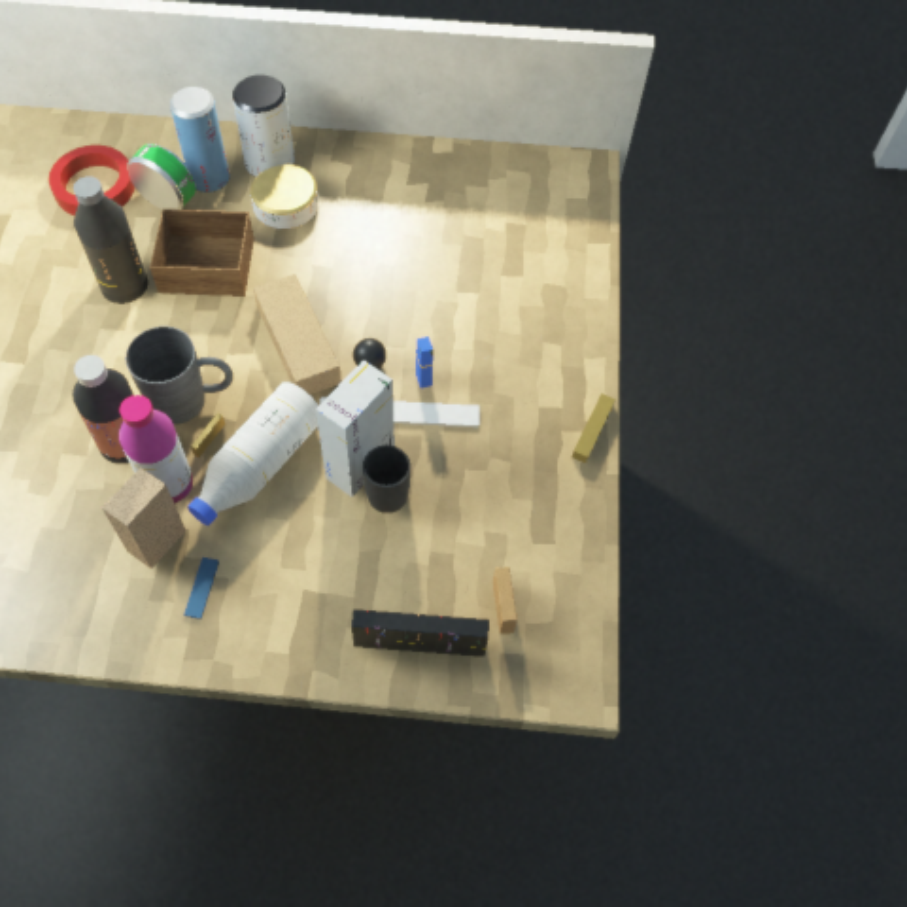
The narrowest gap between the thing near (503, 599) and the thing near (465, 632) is 1.6 centimeters.
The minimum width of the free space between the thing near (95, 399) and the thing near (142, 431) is 1.9 centimeters.
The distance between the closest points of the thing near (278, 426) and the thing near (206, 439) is 3.2 centimeters.
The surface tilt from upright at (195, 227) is 2°.
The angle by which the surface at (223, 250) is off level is 0°.
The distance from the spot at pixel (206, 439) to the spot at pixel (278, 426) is 9.7 centimeters.
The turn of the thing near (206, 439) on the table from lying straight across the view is 61°.
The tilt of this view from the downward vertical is 29°.
